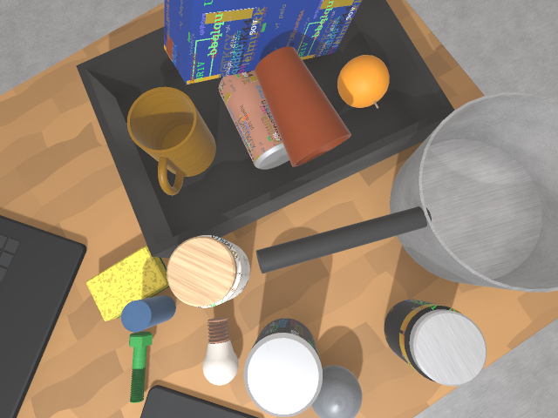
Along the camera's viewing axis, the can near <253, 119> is 40.6 cm out.
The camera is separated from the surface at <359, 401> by 36.4 cm.
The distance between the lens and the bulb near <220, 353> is 38.9 cm.
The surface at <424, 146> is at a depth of 35.1 cm.
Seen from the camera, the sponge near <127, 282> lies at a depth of 41.5 cm.
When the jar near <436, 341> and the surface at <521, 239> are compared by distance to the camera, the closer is the jar near <436, 341>.
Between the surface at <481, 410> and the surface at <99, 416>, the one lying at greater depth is the surface at <481, 410>.
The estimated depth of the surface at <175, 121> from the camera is 46.0 cm.
